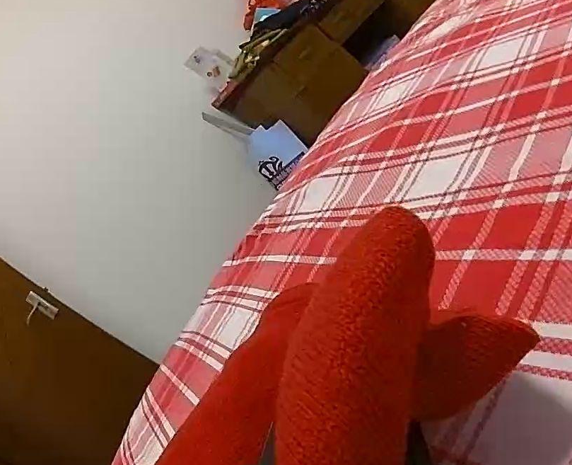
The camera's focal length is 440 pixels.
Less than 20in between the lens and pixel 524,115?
yes
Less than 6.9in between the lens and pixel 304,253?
no
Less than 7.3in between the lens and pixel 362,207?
no
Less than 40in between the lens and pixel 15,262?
no
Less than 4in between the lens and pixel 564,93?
no
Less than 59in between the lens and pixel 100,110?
no
